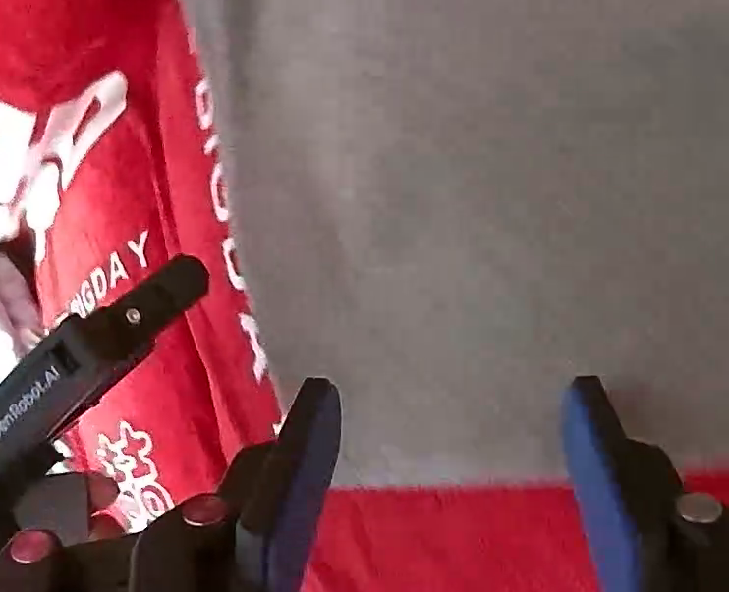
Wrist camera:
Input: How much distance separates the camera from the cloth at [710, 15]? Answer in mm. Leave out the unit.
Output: 100
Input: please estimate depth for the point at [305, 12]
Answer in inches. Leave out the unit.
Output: 7.2
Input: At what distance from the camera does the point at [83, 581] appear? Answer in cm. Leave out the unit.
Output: 7.9
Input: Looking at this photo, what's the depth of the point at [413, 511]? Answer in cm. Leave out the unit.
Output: 19.1
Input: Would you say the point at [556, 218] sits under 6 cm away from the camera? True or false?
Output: False
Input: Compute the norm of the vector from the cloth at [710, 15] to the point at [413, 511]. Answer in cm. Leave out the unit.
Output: 16.7
